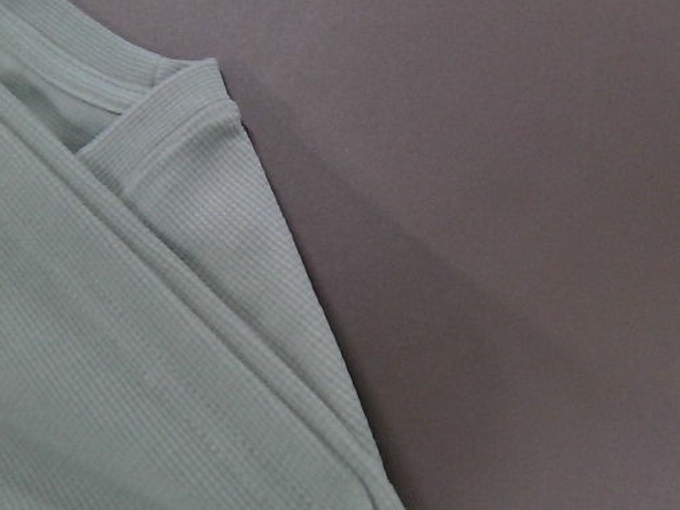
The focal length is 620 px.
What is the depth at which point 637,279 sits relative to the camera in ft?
0.673

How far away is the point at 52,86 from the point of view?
0.709ft

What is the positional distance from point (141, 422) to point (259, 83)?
120 millimetres

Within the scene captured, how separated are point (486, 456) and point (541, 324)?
4.7 cm

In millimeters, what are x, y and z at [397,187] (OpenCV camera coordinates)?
(20, -23, 211)

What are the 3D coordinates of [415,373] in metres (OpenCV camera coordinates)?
(0.025, 0.039, 0.206)

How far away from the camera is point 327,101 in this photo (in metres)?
0.214

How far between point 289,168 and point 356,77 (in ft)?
0.128

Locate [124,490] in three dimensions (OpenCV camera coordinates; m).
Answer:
(-0.069, 0.076, 0.197)

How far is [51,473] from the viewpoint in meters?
0.205

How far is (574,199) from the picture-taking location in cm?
20.8

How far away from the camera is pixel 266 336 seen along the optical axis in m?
0.205

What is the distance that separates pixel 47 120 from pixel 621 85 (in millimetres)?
198

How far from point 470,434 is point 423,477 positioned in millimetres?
21

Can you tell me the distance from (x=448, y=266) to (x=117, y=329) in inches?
4.44

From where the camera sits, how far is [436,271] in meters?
0.208

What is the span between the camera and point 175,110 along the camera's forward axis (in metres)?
0.213

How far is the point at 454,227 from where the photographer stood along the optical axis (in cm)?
20.9
